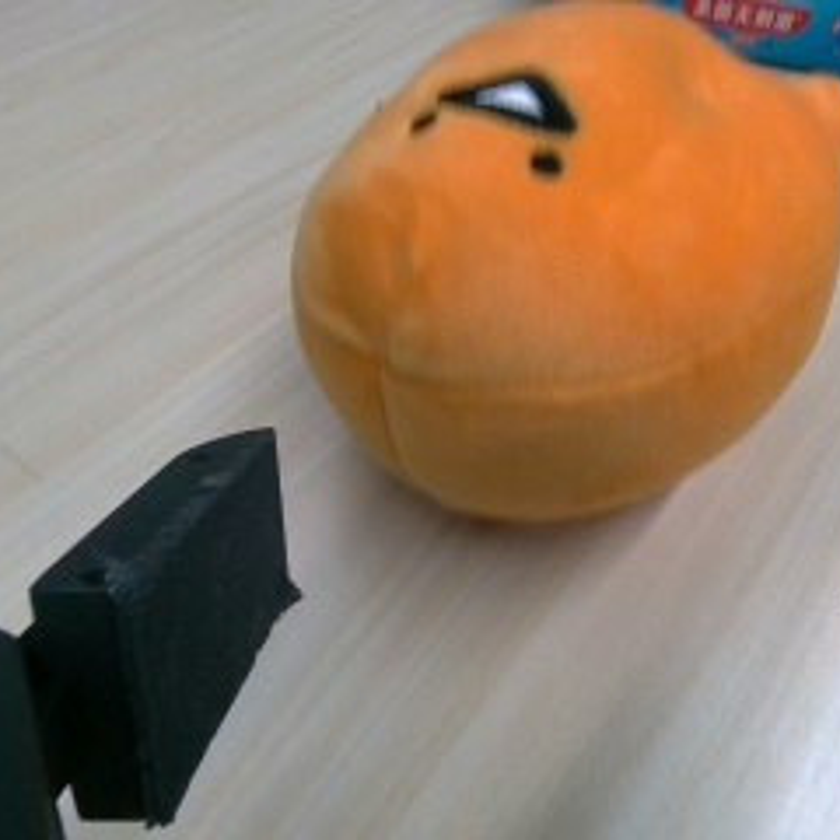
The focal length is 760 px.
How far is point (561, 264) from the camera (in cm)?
13.3
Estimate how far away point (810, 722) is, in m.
0.17
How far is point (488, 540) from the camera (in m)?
0.20
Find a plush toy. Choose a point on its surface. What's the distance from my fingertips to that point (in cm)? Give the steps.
Where the fingertips would meet: at (580, 464), depth ≈ 11.2 cm
Plush toy: at (575, 264), depth ≈ 13.3 cm
Ahead = object depth - fingertip depth = 13.3 - 11.2 = 2.1 cm
Right of the fingertips ≈ 0.1 cm
Down from the fingertips ≈ -3.4 cm
Straight-line distance = sqrt(ahead^2 + right^2 + down^2) = sqrt(2.1^2 + 0.1^2 + (-3.4)^2) = 4.0 cm
